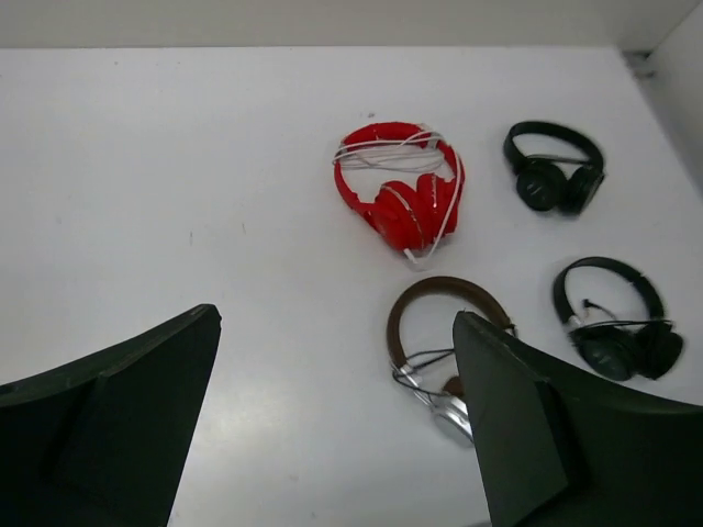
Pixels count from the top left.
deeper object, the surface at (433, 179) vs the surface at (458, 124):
The surface at (458, 124).
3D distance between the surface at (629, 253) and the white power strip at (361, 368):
White power strip not visible.
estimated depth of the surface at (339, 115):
640 mm.
